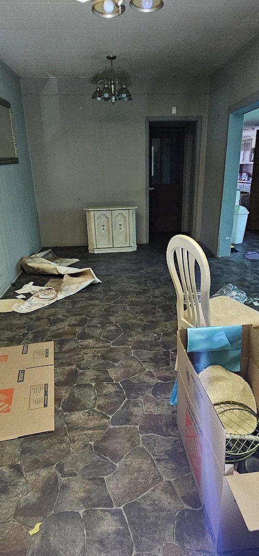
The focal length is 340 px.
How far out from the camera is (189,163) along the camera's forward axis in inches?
250

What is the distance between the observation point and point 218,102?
5.08 m

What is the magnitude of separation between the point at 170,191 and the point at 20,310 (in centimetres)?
439

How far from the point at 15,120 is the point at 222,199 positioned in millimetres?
3098

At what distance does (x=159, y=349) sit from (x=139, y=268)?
7.39 ft

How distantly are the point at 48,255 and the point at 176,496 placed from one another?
432 cm

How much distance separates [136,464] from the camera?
1.60m

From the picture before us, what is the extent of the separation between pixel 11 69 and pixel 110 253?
279 cm

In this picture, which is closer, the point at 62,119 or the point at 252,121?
the point at 62,119

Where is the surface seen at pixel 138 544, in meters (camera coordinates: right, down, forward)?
(0.04, 1.05, 1.24)

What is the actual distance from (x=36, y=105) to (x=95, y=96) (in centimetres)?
139

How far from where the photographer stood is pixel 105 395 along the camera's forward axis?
6.96ft

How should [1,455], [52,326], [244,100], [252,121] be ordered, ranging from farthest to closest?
[252,121], [244,100], [52,326], [1,455]

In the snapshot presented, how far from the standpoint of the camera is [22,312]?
3393 mm

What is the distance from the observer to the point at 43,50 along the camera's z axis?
167 inches

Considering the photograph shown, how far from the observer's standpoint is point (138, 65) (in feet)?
16.2

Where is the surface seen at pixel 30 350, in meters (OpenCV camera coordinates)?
(-0.78, 0.58, 2.67)

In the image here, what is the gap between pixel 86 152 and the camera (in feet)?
18.9

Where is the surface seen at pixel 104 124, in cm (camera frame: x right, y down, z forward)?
(-39, -238, 566)

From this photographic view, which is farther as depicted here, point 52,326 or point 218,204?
point 218,204

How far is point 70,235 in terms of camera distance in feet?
19.9

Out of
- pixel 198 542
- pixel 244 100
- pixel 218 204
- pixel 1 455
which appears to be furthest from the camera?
pixel 218 204
